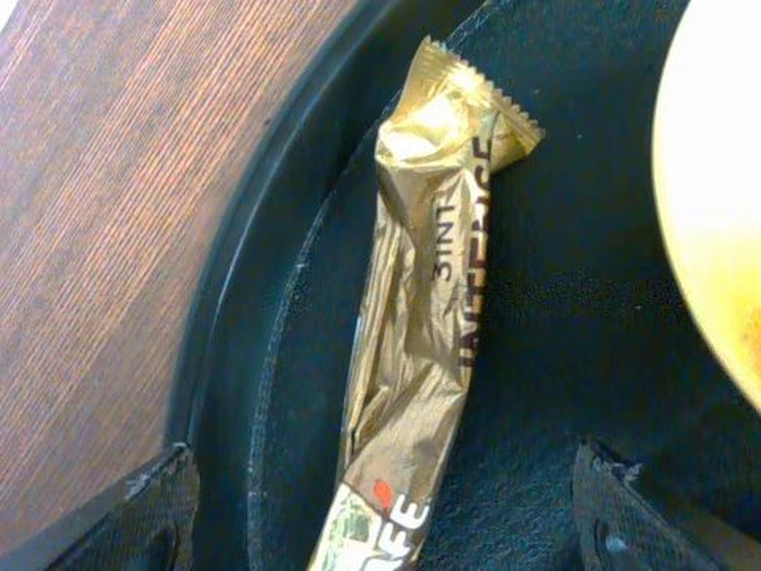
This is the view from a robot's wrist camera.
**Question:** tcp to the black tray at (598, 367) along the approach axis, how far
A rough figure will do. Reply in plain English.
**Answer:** The gripper's remaining advance to be level with the black tray at (598, 367) is 33 millimetres.

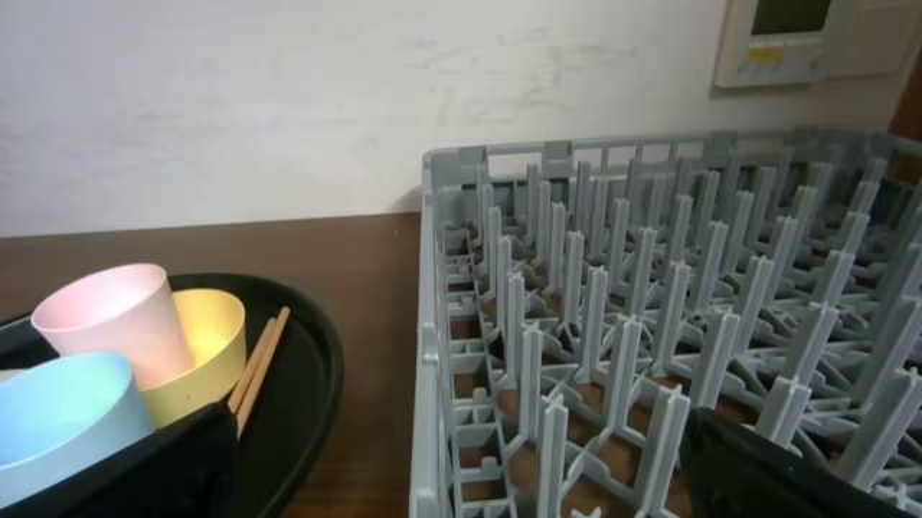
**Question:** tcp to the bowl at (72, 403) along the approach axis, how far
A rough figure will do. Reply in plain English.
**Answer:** The gripper's remaining advance to be level with the bowl at (72, 403) is 126 millimetres.

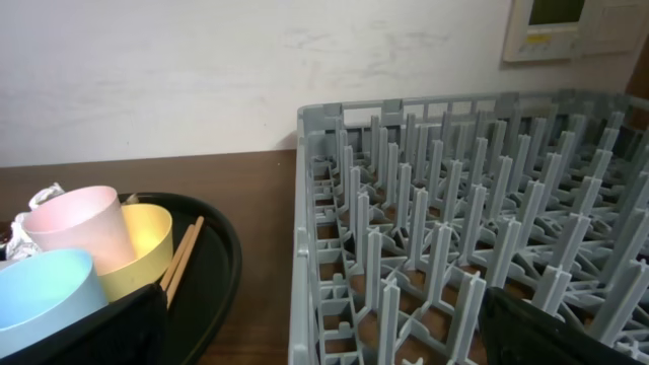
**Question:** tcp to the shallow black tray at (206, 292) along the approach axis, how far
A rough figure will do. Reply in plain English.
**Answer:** The gripper's remaining advance to be level with the shallow black tray at (206, 292) is 174 millimetres.

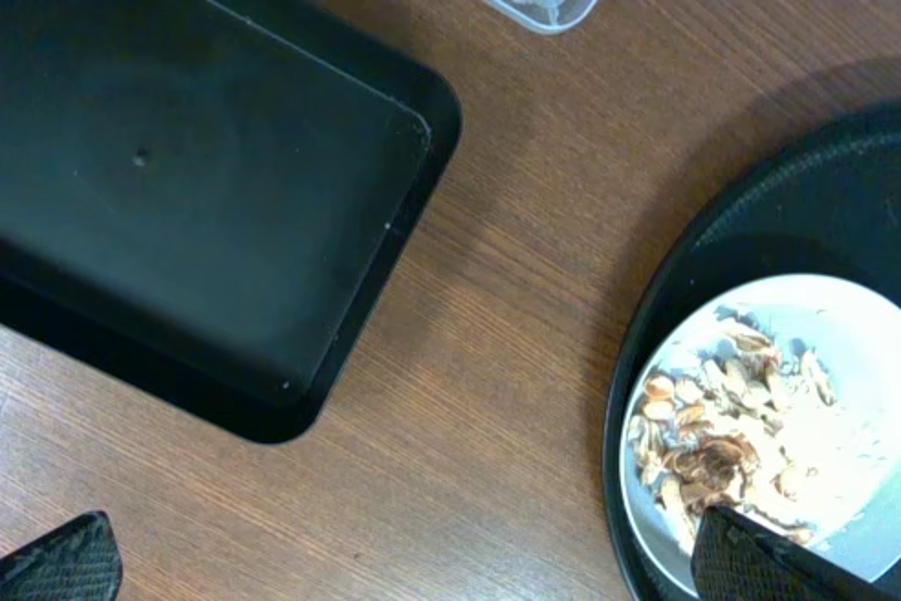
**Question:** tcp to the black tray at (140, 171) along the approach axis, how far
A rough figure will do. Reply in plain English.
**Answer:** The gripper's remaining advance to be level with the black tray at (140, 171) is 226 millimetres.

